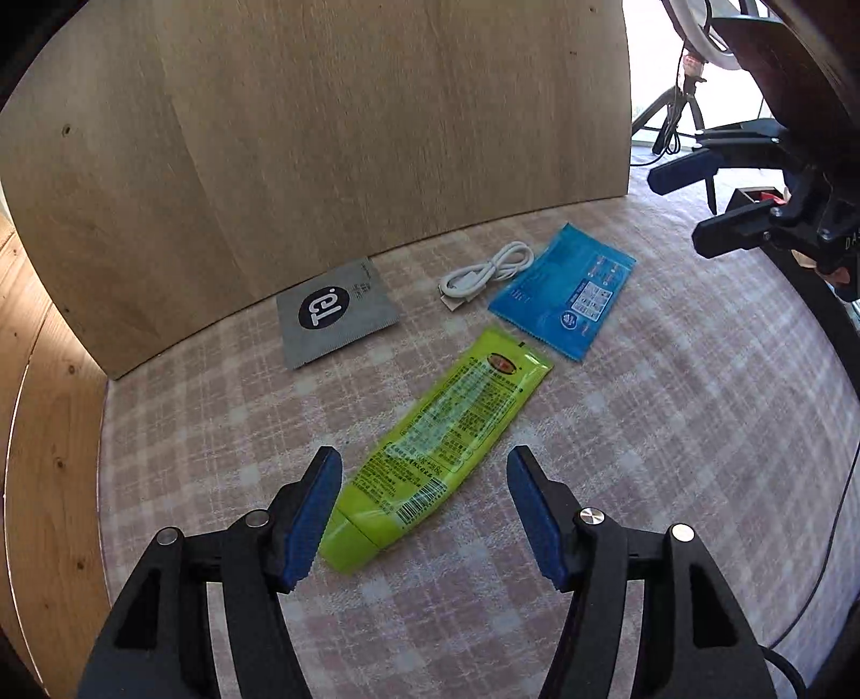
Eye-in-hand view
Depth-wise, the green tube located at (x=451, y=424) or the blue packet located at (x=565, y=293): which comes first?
The green tube
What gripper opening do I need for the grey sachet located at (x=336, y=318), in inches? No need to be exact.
3 inches
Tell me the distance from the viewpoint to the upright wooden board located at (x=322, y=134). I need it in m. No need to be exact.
0.16 metres
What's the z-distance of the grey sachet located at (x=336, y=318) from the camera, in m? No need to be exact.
0.20 metres
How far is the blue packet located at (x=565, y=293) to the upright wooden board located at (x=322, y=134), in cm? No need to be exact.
19 centimetres
